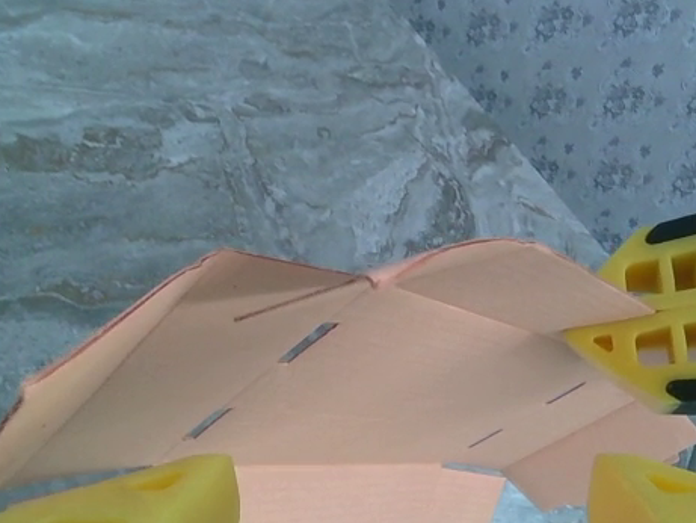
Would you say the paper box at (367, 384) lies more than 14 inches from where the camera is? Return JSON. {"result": false}
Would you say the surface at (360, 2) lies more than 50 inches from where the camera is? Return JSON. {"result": false}
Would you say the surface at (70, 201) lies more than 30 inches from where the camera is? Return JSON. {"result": false}
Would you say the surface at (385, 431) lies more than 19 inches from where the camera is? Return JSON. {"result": false}
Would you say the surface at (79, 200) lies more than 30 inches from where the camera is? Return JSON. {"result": false}
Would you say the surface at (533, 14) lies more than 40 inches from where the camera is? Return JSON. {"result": false}
